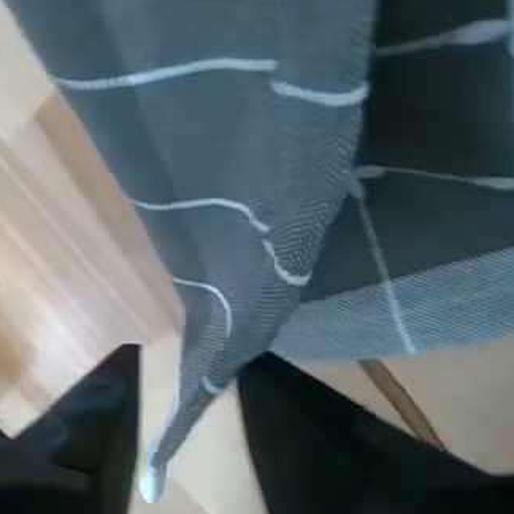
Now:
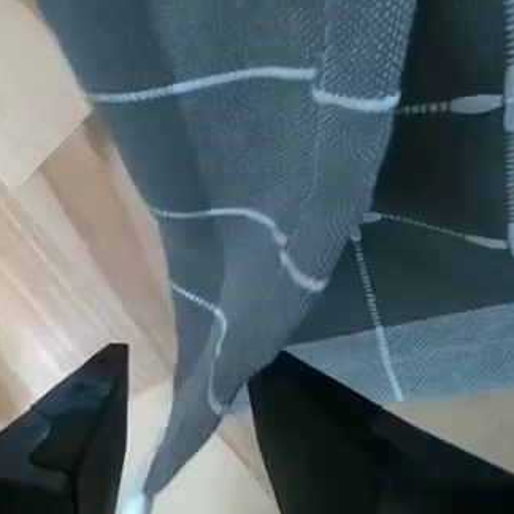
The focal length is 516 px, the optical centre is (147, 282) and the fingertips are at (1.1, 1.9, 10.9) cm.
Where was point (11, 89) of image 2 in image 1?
[4, 35]
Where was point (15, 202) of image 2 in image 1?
[11, 154]
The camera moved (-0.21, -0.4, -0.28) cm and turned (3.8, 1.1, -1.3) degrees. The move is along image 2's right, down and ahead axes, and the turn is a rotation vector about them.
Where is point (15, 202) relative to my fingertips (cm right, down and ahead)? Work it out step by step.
Same point in image 1: (11, 154)
Lens distortion: small
Corrected for the turn = (11, 154) rotated by (-3.8, -1.1, 1.3) degrees = (5, 186)
Parallax in y = 186 - 202 = -16 px
Pixels from centre = 186 - 282 = -96 px
Depth = (focal length * move down - pixels from centre * move ahead) / parallax = (516 * (-0.4) - (-96) * (-0.28)) / (-16) = (-206.4 - 26.88) / (-16) = -233.28 / (-16) = 14.6 cm
Right of the camera = (x - centre x) * depth / focal length = (15 - 147) * 14.6 / 516 = -3.7 cm
Down from the camera = (y - centre y) * depth / focal length = (202 - 282) * 14.6 / 516 = -2.3 cm
From the fingertips = (right, down, depth) - fingertips = (-3.7, -2.3, 14.6) - (1.1, 1.9, 10.9) = (-4.8, -4.2, 3.7) cm
Between the fingers? no
